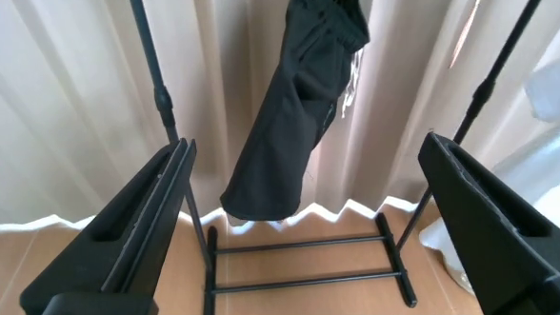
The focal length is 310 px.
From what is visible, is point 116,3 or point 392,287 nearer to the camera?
point 116,3

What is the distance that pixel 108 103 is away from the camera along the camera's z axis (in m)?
0.952

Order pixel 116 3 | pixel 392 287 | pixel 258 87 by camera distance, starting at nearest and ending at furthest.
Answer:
pixel 116 3 < pixel 258 87 < pixel 392 287

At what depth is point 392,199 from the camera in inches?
59.63

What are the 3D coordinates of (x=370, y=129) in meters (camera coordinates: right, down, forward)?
(0.336, -0.104, 1.160)

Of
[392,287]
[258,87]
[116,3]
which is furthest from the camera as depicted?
[392,287]

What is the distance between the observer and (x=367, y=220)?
1446 millimetres

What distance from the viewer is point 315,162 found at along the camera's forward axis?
1222 mm

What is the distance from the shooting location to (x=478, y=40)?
91.3cm

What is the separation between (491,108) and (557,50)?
0.240 meters

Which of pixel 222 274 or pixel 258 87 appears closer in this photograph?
pixel 258 87

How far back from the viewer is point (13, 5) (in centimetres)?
75.3

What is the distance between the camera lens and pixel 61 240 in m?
1.349

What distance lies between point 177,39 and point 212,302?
0.924 metres

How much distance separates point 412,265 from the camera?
1.290 metres

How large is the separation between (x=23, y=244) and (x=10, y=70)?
0.847 meters

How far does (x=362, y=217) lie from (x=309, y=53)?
113.5cm

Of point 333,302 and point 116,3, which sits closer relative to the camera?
point 116,3

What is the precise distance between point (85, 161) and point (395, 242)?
1.303 meters

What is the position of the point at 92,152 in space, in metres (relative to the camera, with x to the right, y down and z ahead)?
(-0.676, -0.017, 1.123)

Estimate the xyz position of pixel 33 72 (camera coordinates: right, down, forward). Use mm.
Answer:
(-692, -239, 877)

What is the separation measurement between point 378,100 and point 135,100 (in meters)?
0.780

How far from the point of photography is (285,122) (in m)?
0.488
